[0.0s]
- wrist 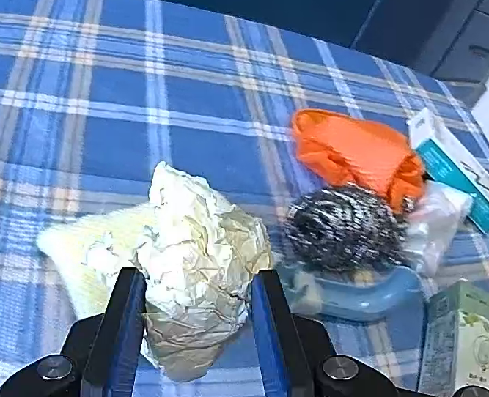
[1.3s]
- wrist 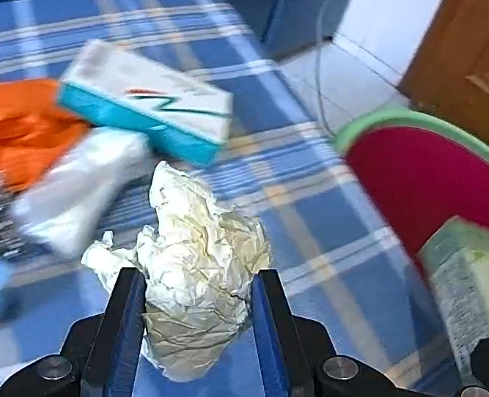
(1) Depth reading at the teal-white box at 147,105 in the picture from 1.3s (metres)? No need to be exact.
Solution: Approx. 0.22 m
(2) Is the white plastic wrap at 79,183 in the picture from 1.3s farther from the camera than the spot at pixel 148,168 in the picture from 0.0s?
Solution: Nope
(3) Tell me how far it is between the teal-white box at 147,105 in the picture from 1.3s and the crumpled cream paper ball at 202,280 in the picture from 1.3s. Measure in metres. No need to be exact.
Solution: Approx. 0.14 m
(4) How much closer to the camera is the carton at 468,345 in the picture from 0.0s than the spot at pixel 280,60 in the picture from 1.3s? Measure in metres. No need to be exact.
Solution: 1.11 m
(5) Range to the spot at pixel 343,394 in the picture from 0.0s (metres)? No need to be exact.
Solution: Approx. 0.07 m
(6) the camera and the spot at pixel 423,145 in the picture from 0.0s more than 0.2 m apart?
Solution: Yep
